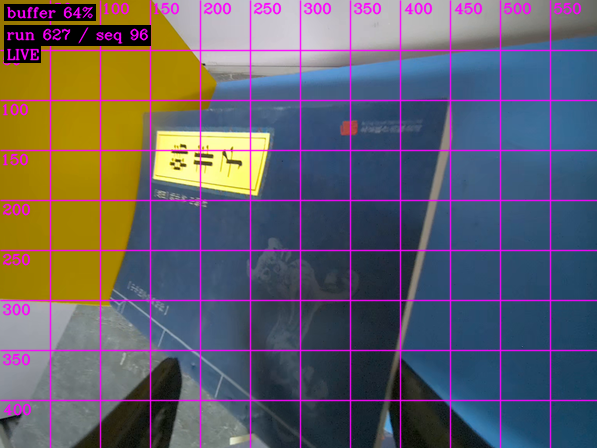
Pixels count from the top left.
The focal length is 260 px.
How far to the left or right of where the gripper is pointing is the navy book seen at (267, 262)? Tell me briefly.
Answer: Maybe 0.4cm to the left.
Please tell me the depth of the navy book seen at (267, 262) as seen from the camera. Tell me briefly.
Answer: I'd estimate 11.6cm.
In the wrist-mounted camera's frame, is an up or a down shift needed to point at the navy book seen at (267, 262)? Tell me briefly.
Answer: Camera frame says up.
